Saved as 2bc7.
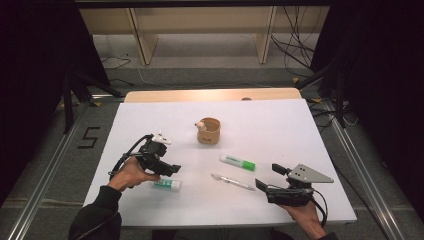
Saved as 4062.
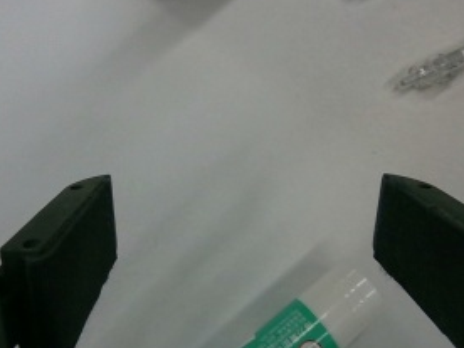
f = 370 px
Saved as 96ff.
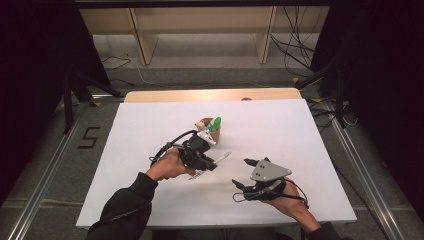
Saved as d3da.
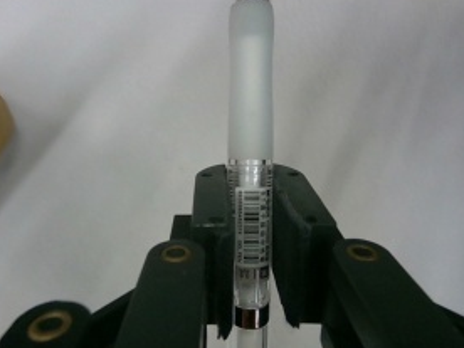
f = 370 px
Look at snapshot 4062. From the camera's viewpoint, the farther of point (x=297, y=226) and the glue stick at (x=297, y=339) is point (x=297, y=226).
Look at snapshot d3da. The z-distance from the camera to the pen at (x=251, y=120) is 7.9cm.
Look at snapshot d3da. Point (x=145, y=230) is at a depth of 19.2cm.
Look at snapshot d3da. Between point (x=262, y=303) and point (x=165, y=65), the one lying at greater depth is point (x=165, y=65).
